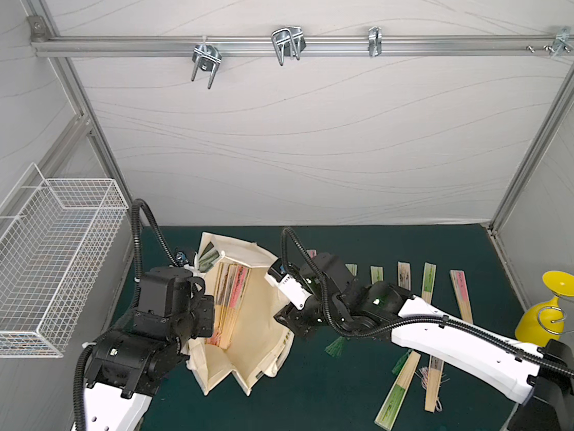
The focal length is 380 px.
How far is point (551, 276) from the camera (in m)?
0.773
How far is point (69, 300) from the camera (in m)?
0.623
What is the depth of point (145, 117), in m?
0.970
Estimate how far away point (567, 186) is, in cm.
96.0
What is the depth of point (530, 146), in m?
1.058
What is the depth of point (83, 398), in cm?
42.4
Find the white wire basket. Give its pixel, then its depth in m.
(70, 229), 0.792 m
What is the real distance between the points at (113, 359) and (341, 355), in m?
0.616
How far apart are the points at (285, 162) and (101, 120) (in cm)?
48.9
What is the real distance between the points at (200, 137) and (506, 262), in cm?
101.6
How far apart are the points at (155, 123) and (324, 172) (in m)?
0.474
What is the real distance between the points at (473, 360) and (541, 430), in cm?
10.7
